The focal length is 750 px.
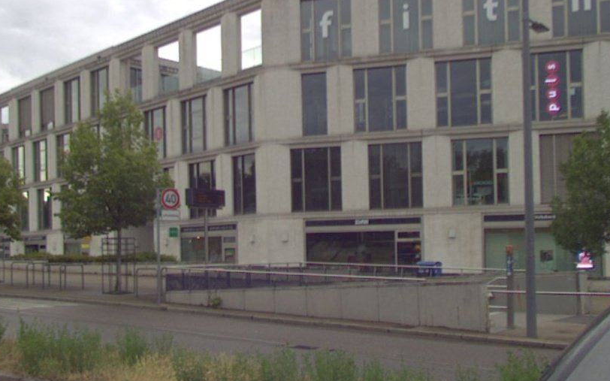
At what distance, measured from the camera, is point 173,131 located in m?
47.0

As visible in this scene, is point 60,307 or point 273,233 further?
point 273,233

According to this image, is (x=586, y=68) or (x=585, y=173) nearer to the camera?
(x=585, y=173)

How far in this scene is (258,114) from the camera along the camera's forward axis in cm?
4134

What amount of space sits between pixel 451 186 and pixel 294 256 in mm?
8787

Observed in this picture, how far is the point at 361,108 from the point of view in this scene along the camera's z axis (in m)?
48.6

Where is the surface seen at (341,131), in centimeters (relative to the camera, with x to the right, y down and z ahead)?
(188, -298, 4000)

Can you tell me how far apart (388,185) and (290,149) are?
18.2 feet

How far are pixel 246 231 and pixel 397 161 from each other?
9.12m

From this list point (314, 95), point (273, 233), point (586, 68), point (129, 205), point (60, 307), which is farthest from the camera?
point (314, 95)

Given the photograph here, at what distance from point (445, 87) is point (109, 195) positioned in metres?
21.2

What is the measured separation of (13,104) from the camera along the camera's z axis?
64.0 meters

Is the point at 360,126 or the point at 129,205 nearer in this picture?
the point at 129,205

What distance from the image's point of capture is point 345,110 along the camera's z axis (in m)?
40.1

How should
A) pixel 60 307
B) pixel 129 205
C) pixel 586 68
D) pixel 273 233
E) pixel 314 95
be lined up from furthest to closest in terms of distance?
pixel 314 95 > pixel 273 233 > pixel 586 68 > pixel 129 205 > pixel 60 307

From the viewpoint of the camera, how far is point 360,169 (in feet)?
130

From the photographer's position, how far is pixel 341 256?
39.6m

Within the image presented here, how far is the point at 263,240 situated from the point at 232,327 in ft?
79.7

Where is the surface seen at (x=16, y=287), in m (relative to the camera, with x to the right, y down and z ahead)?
(-11.10, 3.62, 27.95)

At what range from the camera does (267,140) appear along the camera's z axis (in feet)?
134

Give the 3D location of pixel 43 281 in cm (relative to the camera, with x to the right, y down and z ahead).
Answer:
(-1161, 389, 3228)

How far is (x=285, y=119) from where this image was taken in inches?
1604

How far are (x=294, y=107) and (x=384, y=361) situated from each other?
1179 inches
